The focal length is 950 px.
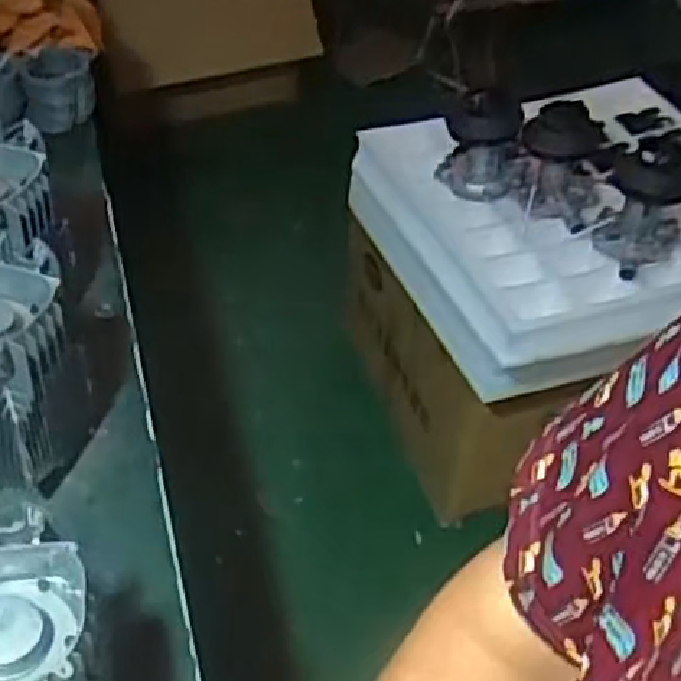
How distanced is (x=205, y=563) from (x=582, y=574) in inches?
59.16

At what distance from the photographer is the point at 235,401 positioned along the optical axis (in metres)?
2.444

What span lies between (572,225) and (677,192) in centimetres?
16.5

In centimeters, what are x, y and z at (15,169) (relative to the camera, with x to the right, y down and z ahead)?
(-33.5, -17.4, 96.1)

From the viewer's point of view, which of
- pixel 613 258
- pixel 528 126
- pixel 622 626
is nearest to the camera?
pixel 622 626

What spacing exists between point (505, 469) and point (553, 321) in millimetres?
477

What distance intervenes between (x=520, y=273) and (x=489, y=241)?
0.077 meters

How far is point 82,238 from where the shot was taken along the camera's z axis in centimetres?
127.1

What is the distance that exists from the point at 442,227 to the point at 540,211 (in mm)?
158

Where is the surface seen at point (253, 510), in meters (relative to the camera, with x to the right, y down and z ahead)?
(-0.177, 0.343, 1.878)

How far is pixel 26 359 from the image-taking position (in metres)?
0.793

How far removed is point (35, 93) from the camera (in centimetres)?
134.1

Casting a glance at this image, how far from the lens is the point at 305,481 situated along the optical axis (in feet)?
6.435

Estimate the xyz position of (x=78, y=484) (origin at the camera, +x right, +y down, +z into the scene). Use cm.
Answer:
(-26.0, 14.2, 90.6)

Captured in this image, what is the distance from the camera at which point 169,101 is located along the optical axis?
2.556 m

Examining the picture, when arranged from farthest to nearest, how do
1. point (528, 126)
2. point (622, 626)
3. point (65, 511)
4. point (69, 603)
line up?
1. point (528, 126)
2. point (65, 511)
3. point (69, 603)
4. point (622, 626)

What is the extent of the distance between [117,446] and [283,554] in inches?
37.59

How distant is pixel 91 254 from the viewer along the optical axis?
126.7 centimetres

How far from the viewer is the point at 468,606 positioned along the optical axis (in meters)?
0.418

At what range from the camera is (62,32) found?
59.54 inches

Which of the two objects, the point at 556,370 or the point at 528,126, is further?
the point at 528,126

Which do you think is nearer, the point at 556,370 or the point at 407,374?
the point at 556,370
